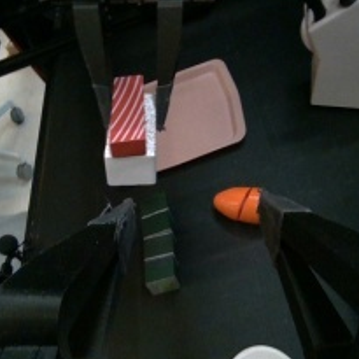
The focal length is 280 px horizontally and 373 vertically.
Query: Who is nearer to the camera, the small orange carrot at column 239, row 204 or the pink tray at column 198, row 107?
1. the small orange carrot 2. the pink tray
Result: 1
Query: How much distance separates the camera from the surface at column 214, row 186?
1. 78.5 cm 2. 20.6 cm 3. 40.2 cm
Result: 3
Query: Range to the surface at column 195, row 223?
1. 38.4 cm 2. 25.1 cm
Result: 1
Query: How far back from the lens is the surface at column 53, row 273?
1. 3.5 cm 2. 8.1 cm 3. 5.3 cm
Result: 2
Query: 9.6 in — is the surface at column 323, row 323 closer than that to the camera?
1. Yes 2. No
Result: 1
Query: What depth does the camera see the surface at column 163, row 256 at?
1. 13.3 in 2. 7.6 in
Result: 1
